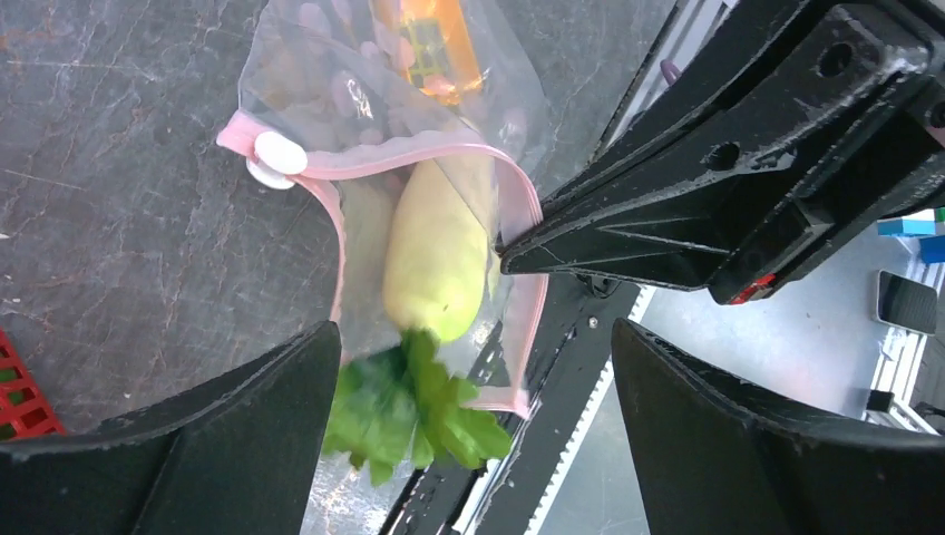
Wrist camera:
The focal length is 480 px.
the orange gridded block distance along gripper axis = 3 cm
lateral correction for the orange gridded block = left: 26 cm
